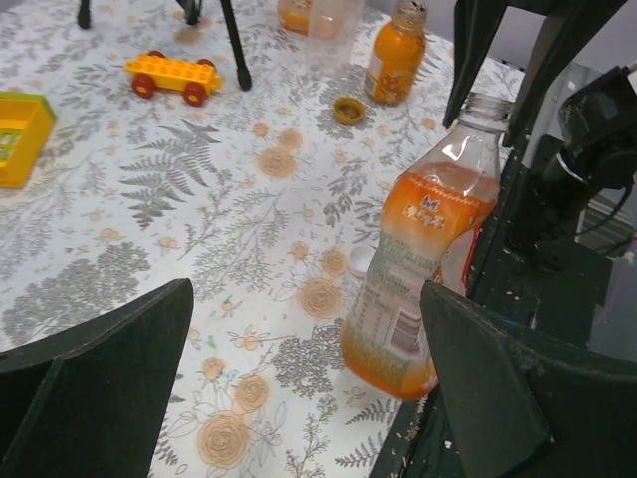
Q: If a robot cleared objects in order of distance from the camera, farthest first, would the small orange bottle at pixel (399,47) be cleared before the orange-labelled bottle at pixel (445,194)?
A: Yes.
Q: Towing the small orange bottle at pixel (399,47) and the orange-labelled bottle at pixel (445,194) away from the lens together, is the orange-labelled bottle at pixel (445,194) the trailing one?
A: Yes.
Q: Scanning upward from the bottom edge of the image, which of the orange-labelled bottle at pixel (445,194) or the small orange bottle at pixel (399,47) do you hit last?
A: The small orange bottle.
